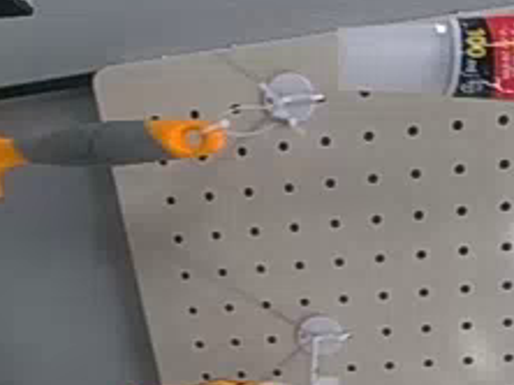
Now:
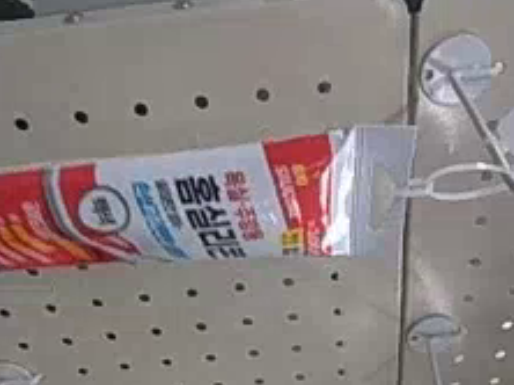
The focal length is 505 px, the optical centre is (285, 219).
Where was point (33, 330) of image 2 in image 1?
[356, 283]
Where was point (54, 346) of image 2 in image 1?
[370, 301]
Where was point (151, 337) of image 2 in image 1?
[460, 294]
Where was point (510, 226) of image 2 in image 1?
out of view
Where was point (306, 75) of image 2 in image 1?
out of view
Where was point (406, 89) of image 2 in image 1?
out of view
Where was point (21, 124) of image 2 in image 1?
hidden
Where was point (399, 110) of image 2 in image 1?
out of view
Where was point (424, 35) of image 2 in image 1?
out of view
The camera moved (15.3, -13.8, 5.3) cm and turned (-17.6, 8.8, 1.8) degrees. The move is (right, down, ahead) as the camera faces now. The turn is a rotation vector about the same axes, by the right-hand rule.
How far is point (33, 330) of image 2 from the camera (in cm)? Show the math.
Same point in image 1: (356, 283)
Lens distortion: small
With the camera's turn undone = (356, 283) rotated by (17.6, -8.8, -1.8) degrees = (277, 125)
Shift in x = 277 - 33 = 244 px
Pixels from centre = 277 - 285 = -8 px
Depth = (focal length × move right - pixels from centre × move ahead) / shift = (505 × 15.3 - (-8) × 5.3) / 244 = (7726.5 - (-42.4)) / 244 = 7768.9 / 244 = 31.8 cm
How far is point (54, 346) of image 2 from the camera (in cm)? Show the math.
Same point in image 1: (370, 301)
Lens distortion: small
With the camera's turn undone = (370, 301) rotated by (17.6, -8.8, -1.8) degrees = (291, 143)
Shift in x = 291 - 54 = 237 px
Pixels from centre = 291 - 285 = 6 px
Depth = (focal length × move right - pixels from centre × move ahead) / shift = (505 × 15.3 - 6 × 5.3) / 237 = (7726.5 - 31.8) / 237 = 7694.7 / 237 = 32.5 cm
